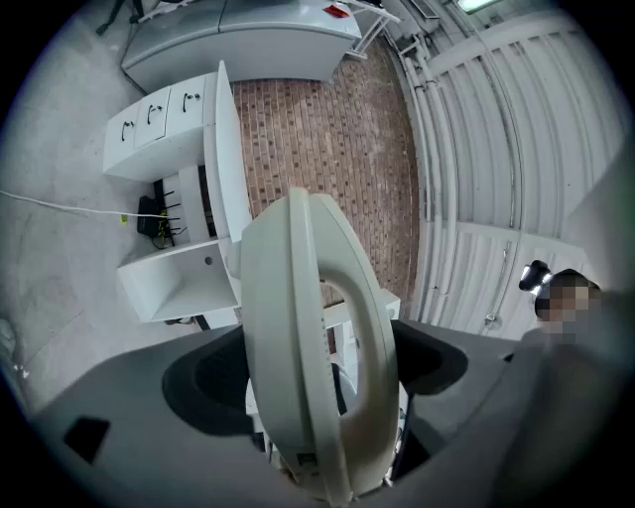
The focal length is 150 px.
Prompt: Tell me the distance from the viewpoint to pixel (411, 139).
Response: 130.2 centimeters or so.

Prompt: In this picture, how far from the camera is pixel (228, 143)?
Response: Estimated at 57.4 centimeters.

Prompt: Camera-to-pixel (429, 223) range?
Response: Depth: 144.2 centimeters.

